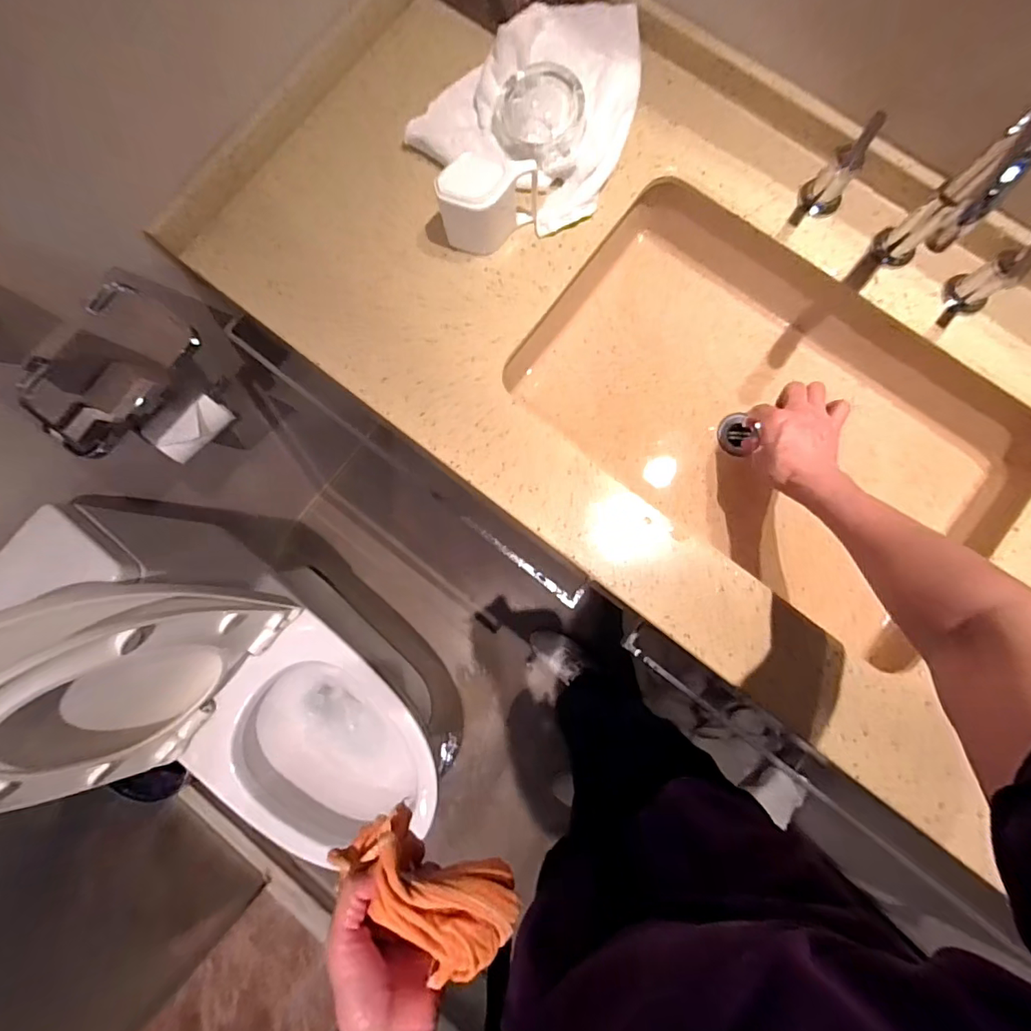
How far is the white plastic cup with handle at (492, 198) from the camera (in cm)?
57.1
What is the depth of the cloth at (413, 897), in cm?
40.1
